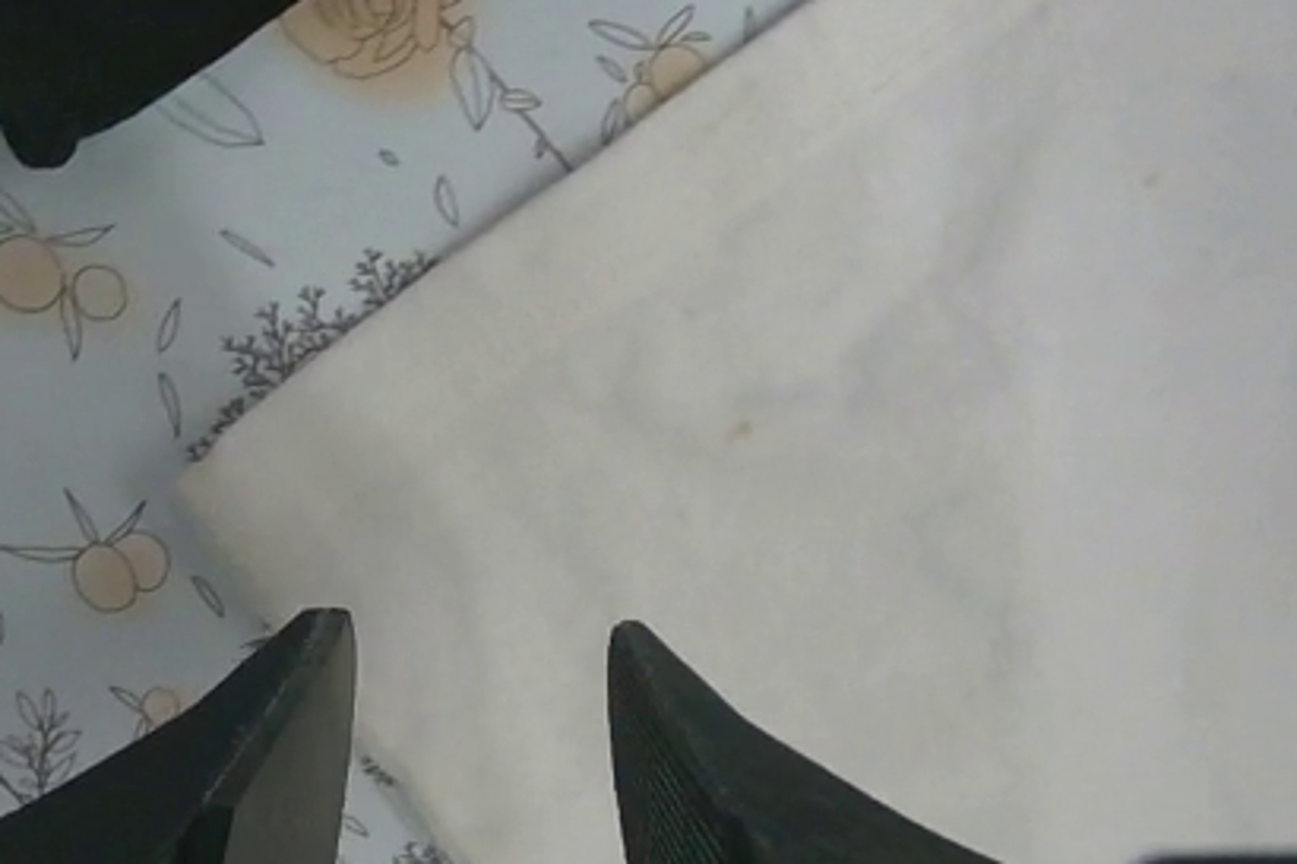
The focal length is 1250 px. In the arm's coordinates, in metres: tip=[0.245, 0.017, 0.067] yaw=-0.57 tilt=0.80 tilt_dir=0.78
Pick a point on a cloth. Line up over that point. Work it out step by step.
Cloth: pixel (1007, 375)
Where the gripper would land: (402, 576)
Offset right in the image ≈ 0.105 m
Offset up in the image ≈ 0.033 m
Image right, in the arm's axes = (cos(yaw), sin(yaw)) = (cos(-0.57), sin(-0.57)) = (0.842, -0.540)
Image up, in the arm's axes = (-sin(yaw), cos(yaw)) = (0.540, 0.842)
Move = offset right * image right + offset up * image up = 0.105 * (0.842, -0.540) + 0.033 * (0.540, 0.842) = (0.106, -0.029) m
Goal = tip + move = (0.245, 0.017) + (0.106, -0.029) = (0.351, -0.012) m
Distance to move = sqrt(0.106^2 + (-0.029)^2) = 0.110 m
Already lined up (within 0.02 m)? 0.110 >= 0.02, so no
